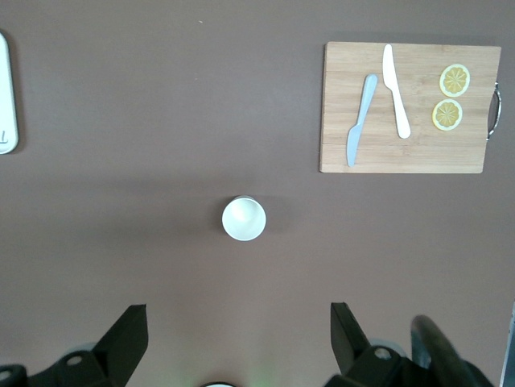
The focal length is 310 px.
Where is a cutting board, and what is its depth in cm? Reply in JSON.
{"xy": [431, 151], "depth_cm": 61.5}
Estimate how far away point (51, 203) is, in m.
0.605
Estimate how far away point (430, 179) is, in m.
0.632
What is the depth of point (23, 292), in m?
0.635
